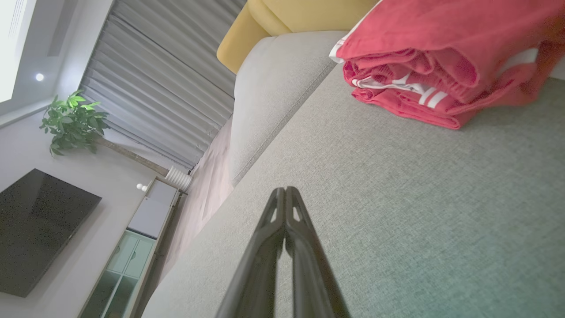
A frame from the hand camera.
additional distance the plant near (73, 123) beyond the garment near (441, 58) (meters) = 2.54
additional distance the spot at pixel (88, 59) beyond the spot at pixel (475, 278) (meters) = 2.70
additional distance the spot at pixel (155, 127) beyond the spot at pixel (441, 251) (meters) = 3.47
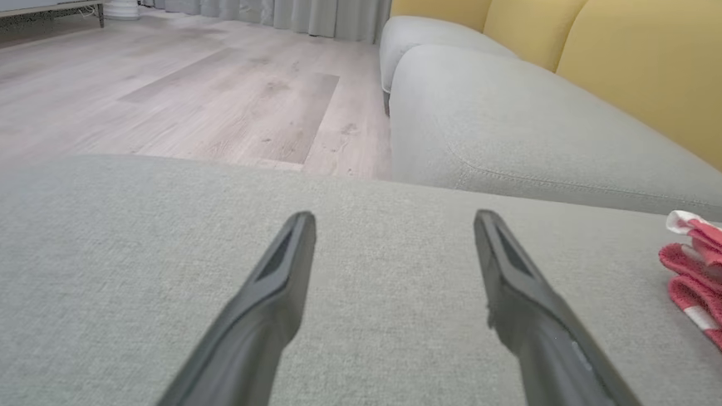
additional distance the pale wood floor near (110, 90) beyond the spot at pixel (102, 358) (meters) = 1.36
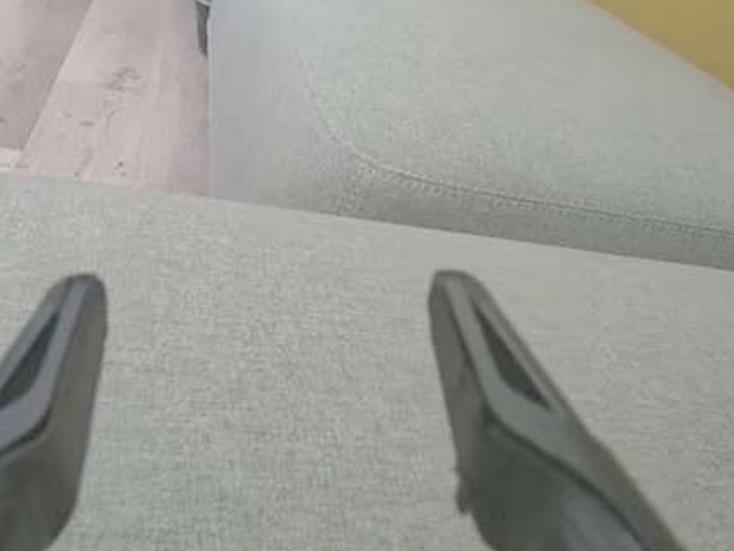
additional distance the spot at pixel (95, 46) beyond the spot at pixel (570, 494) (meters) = 1.49
